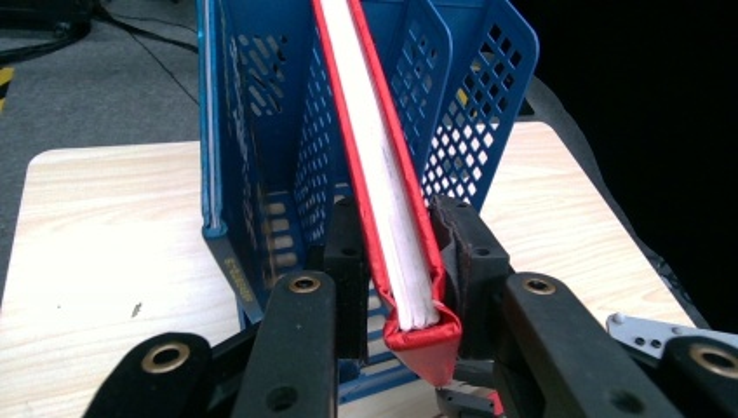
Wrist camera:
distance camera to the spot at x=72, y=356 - 34 centimeters
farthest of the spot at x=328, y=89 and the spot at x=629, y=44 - the spot at x=629, y=44
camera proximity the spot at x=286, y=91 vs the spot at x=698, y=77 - the spot at x=286, y=91
